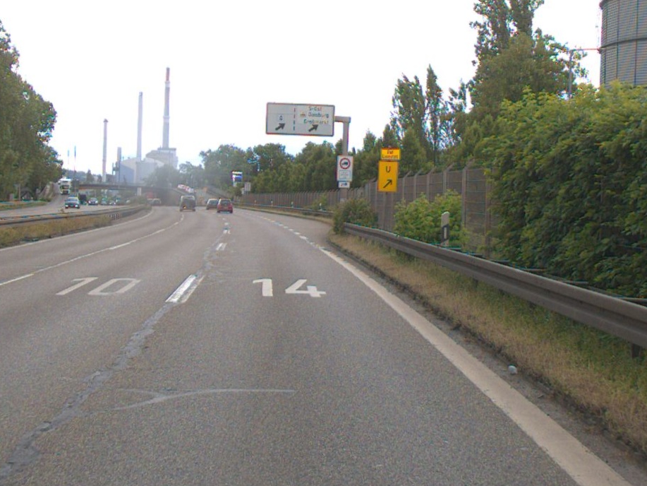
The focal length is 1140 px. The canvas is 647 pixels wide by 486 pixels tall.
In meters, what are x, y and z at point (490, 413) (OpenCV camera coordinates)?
(1.21, 1.18, 8.34)

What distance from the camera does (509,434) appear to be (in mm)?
7587

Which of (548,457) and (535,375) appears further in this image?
(535,375)

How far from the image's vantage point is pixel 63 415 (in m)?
8.17

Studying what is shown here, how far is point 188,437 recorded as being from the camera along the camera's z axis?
740cm

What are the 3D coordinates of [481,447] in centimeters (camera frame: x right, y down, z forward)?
(100, 122, 722)

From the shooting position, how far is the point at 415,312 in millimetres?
15614

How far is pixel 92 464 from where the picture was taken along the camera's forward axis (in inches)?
263

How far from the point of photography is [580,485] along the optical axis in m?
6.22

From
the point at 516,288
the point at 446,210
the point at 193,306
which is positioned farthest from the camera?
the point at 446,210

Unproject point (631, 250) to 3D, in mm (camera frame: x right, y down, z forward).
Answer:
(3322, 74, 12331)

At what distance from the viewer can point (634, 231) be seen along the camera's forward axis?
10936 millimetres

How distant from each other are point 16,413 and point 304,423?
6.83 ft

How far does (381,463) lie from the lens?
6755 millimetres

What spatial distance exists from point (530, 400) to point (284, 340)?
415 cm

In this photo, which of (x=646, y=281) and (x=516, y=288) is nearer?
(x=646, y=281)

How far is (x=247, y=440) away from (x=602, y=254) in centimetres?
660

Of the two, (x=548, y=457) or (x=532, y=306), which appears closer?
(x=548, y=457)

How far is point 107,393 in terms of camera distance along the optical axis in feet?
29.6

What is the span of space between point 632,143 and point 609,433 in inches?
173

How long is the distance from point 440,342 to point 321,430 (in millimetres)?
4857

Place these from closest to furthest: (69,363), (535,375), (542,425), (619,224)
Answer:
(542,425), (535,375), (69,363), (619,224)

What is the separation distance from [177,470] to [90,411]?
6.41 feet
